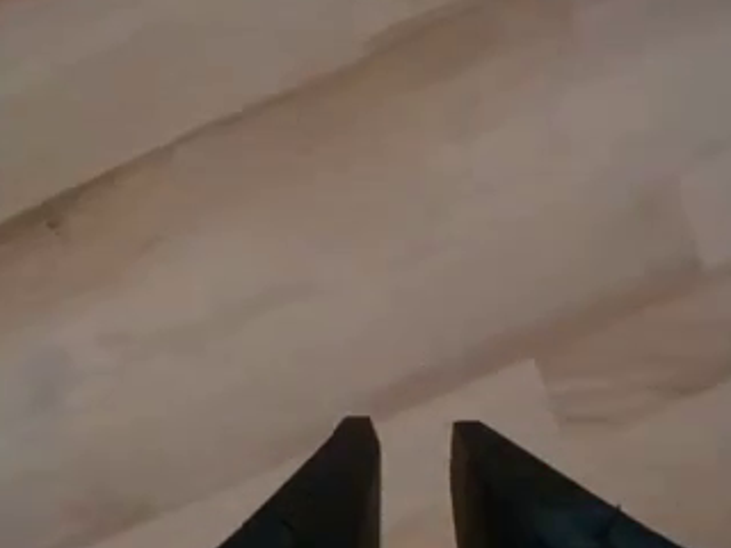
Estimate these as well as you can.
Seen from the camera, pixel <558, 135> lies at a depth of 0.297 m.
The depth of pixel <359, 307> is 0.305 m.
Pixel <375, 382> is at a depth of 0.311 m.
The depth of pixel <90, 295> is 0.297 m.
The camera sees pixel <209, 409> at a depth of 0.309 m.
As the crow flies, pixel <90, 295> to pixel <359, 307> is 0.109 m.
